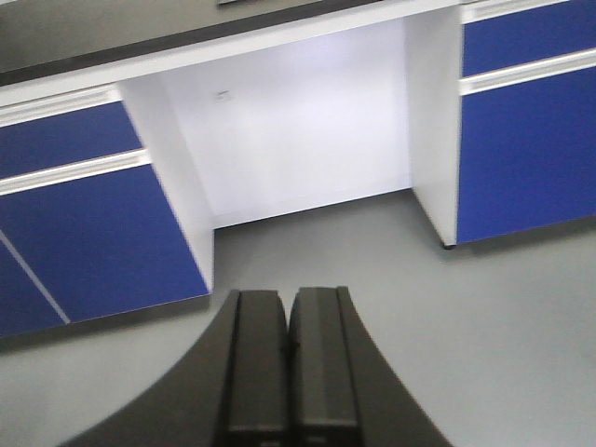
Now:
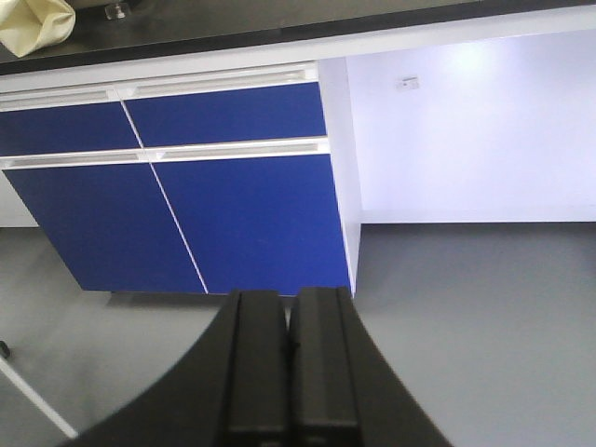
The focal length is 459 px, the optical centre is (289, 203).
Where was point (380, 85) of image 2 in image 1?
[199, 99]
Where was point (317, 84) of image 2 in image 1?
[120, 103]
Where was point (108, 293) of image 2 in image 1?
out of view
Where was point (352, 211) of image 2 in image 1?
[200, 218]
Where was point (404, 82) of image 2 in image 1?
[219, 95]
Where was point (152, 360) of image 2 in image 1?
[19, 405]
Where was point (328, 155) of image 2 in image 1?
[150, 165]
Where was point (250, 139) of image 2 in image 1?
[71, 162]
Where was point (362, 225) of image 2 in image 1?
[215, 230]
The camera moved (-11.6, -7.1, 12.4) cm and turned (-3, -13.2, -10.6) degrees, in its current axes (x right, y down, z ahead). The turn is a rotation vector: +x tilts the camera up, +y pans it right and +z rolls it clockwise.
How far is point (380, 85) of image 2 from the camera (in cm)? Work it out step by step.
Match in image 1: (199, 99)
Lens distortion: small
With the camera's turn undone = (199, 99) rotated by (3, 13.2, 10.6) degrees = (328, 70)
Parallax in x = 328 − 380 = -52 px
Pixels from centre = 328 − 289 = 39 px
Depth = (focal length × move right − pixels from centre × move ahead) / parallax = (459 × (-11.6) − 39 × 12.4) / (-52) = (-5324.4 − 483.6) / (-52) = -5808 / (-52) = 111.7 cm
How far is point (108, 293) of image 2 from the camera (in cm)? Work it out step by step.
Match in image 1: out of view, so can't triangulate
Estimated depth ≈ 144.0 cm
